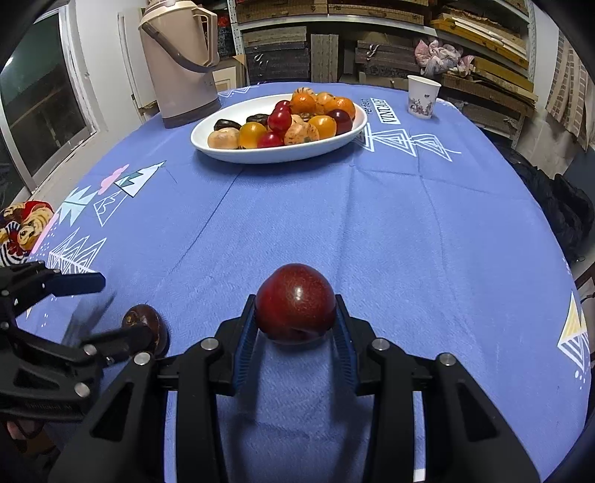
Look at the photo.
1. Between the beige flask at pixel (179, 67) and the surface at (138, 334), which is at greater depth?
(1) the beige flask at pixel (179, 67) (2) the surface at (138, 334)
(1) the beige flask at pixel (179, 67)
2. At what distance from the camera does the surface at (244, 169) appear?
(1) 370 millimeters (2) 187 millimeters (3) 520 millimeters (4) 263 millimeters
(4) 263 millimeters
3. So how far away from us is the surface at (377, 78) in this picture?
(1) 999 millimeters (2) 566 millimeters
(1) 999 millimeters
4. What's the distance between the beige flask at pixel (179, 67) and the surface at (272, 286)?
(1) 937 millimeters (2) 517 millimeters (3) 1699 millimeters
(2) 517 millimeters
